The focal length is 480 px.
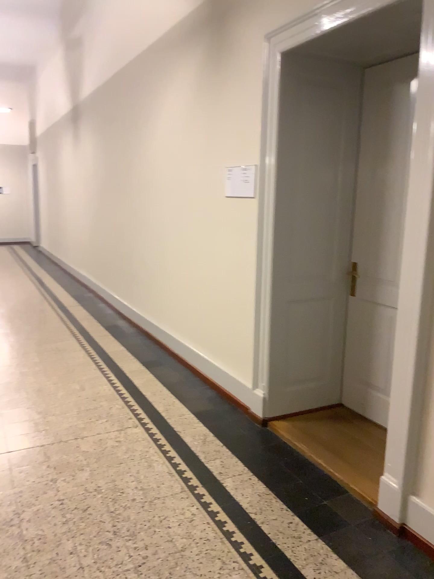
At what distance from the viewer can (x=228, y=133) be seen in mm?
3453

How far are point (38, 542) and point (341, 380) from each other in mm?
2187

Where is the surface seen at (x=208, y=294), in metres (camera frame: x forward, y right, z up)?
(3.86, -0.07, -0.09)

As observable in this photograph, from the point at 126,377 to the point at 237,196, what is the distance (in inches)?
71.0

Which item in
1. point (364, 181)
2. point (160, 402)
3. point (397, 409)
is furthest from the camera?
point (160, 402)

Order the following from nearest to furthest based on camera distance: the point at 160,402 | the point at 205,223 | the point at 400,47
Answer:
the point at 400,47, the point at 160,402, the point at 205,223

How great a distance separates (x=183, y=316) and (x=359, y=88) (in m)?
2.32

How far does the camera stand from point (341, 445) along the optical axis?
293cm

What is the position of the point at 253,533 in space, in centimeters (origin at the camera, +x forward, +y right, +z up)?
(219, 17, -114)

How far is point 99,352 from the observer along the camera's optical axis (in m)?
4.66

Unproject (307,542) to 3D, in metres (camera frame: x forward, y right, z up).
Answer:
(2.14, 0.41, -1.15)

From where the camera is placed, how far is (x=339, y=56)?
115 inches

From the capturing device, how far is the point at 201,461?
279 centimetres

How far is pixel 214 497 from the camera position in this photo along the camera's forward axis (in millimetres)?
2455

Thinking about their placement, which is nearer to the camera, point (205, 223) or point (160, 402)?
point (160, 402)

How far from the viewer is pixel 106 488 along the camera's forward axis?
8.24 feet

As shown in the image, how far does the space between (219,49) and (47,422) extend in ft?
9.87

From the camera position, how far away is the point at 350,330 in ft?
10.9

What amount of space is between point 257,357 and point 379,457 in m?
0.94

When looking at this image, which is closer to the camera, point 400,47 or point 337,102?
point 400,47

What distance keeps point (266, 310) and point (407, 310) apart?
1153 millimetres

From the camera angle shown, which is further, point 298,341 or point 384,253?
point 298,341

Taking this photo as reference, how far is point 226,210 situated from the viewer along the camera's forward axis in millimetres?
3547
